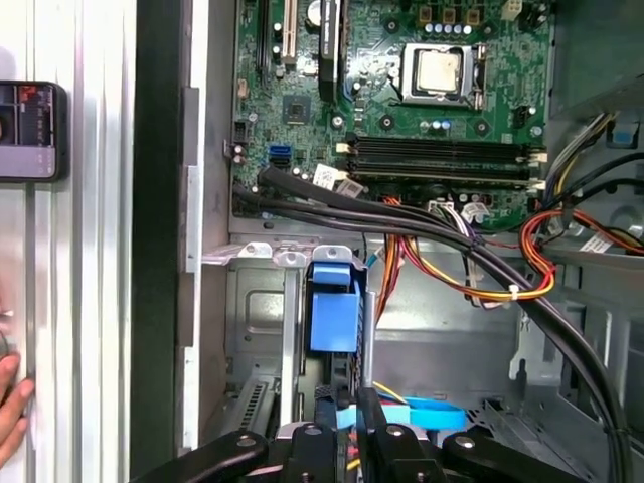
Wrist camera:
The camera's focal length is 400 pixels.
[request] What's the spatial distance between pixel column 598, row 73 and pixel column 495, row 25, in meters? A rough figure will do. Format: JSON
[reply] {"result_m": 0.09}
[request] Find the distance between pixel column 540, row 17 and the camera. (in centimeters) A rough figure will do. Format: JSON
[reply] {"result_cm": 31}
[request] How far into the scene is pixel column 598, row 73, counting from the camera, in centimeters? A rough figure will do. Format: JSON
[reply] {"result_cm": 27}
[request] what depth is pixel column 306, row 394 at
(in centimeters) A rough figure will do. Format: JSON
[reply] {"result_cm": 18}
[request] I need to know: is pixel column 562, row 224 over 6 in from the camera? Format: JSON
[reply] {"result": true}
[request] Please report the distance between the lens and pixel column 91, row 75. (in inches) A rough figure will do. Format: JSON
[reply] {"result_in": 13}
